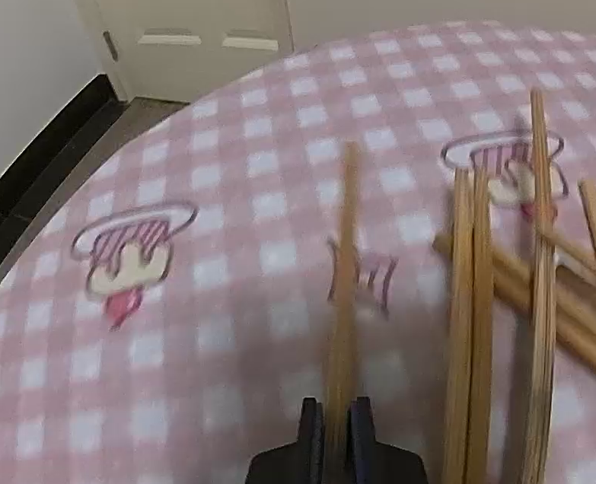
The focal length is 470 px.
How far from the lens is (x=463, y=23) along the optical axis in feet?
0.80

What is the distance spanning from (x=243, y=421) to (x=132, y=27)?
1.43 meters

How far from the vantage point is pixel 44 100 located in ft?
4.30

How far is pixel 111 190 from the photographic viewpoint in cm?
19.5

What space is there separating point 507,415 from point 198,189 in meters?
0.14

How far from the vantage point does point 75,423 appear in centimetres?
13.3

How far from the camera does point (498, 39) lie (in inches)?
9.07

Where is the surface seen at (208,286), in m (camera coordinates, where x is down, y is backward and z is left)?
(0.015, -0.157, 0.030)

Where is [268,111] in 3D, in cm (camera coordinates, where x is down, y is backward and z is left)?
(-6.0, -21.1, 1.4)

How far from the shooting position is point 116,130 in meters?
1.46

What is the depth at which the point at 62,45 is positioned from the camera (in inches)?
50.82

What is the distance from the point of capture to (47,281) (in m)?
0.17

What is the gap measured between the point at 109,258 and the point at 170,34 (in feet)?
4.17

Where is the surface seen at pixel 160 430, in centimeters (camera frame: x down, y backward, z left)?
(5.5, -12.8, 4.2)

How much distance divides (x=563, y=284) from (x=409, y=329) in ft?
0.17

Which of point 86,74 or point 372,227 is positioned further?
point 86,74

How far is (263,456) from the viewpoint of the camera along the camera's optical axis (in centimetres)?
9.4

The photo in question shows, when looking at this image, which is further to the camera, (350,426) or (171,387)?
(171,387)

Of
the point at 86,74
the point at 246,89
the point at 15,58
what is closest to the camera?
the point at 246,89

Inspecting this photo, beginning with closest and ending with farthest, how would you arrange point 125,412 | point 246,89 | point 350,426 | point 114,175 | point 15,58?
point 350,426 < point 125,412 < point 114,175 < point 246,89 < point 15,58

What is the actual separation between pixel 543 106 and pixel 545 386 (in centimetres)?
13.7

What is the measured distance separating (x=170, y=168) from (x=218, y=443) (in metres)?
0.12

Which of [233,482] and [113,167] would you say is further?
[113,167]
